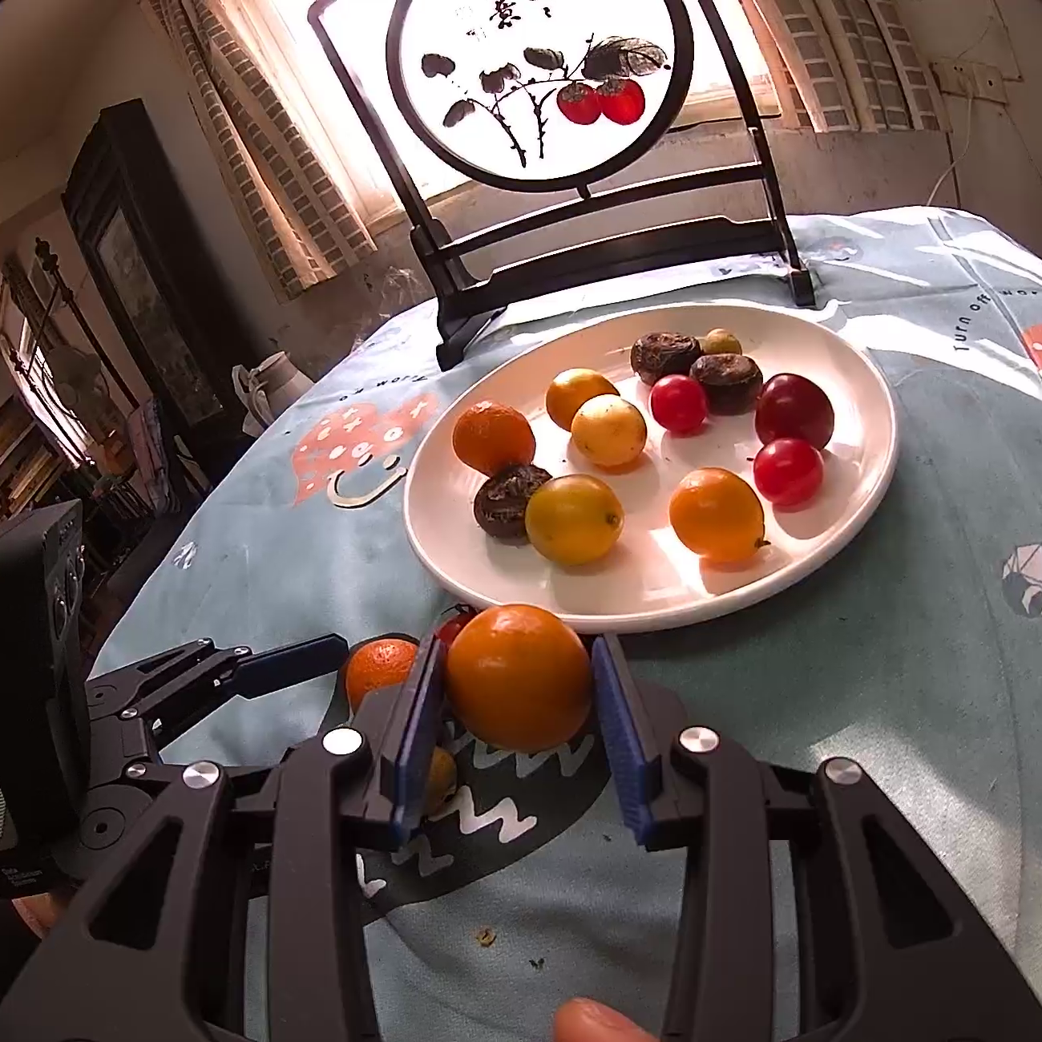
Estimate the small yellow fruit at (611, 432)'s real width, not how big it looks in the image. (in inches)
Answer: ~1.5 in
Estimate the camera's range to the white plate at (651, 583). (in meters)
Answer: ~0.190 m
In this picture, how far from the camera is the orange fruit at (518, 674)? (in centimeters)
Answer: ~11.0 cm
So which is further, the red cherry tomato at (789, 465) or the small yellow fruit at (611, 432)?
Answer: the small yellow fruit
